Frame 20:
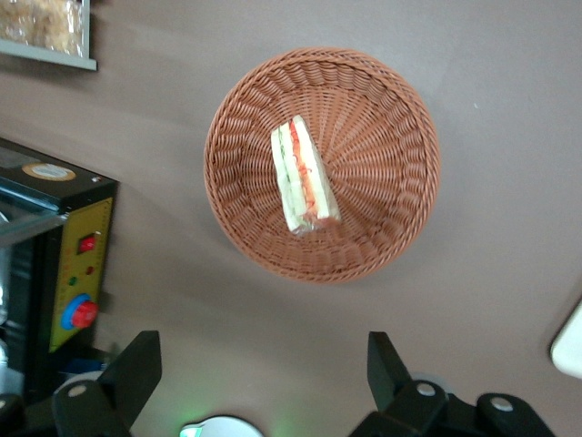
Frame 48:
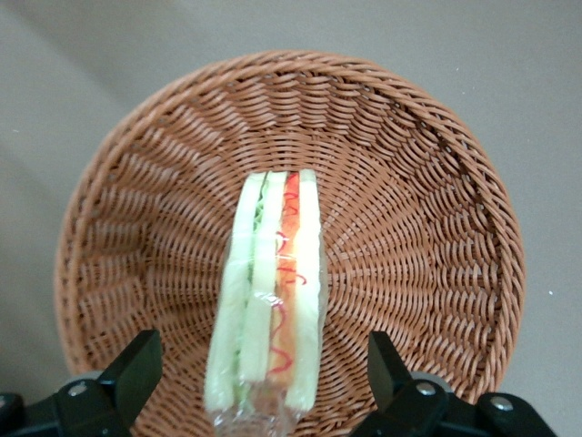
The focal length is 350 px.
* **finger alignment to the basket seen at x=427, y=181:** Right by 108 millimetres, up by 67 millimetres
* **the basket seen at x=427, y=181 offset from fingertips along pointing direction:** 98 millimetres
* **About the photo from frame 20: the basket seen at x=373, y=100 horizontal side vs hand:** Right
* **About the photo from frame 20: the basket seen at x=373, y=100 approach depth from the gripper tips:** 305 millimetres
